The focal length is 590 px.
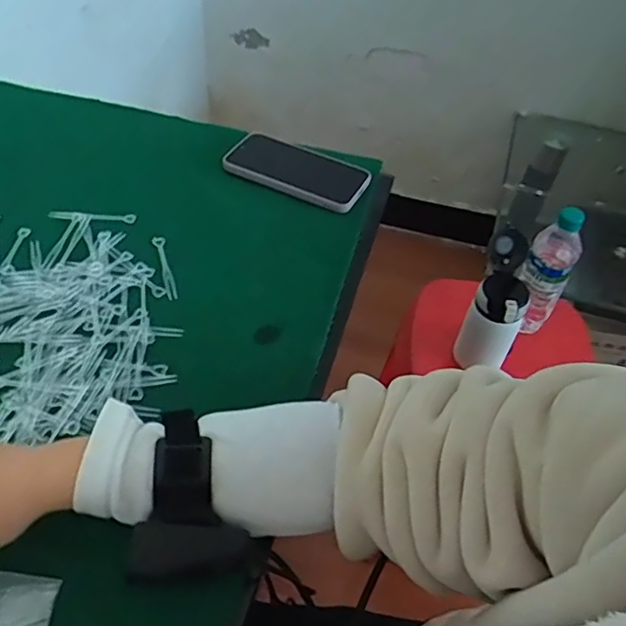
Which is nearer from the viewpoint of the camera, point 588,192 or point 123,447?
point 123,447

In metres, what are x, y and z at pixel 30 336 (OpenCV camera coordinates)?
(-0.236, 0.020, 0.494)

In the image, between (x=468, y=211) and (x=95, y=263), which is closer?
(x=95, y=263)

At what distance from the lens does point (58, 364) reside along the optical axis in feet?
1.56

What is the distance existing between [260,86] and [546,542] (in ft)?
4.92

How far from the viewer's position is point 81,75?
108.1cm

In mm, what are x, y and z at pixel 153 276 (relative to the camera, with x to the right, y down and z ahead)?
(-149, -34, 551)

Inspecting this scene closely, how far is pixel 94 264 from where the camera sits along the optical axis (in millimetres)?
550

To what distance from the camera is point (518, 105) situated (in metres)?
1.44

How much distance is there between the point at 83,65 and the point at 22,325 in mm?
747

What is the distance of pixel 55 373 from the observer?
0.47 metres

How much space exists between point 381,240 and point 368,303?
18.7 centimetres

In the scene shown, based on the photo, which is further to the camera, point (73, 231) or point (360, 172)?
point (360, 172)

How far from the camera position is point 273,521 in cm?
37.9

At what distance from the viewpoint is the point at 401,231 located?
170.0cm

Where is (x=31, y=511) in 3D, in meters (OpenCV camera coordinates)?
(-0.163, 0.115, 0.343)

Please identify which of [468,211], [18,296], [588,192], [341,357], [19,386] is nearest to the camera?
[19,386]

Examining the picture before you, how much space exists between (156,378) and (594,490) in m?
0.33

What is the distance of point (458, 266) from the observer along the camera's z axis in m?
1.67

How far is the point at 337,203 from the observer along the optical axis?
0.62m

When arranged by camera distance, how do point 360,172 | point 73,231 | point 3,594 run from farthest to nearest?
point 360,172 > point 73,231 > point 3,594

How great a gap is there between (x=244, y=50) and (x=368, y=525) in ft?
4.63

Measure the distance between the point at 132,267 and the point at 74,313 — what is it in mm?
70
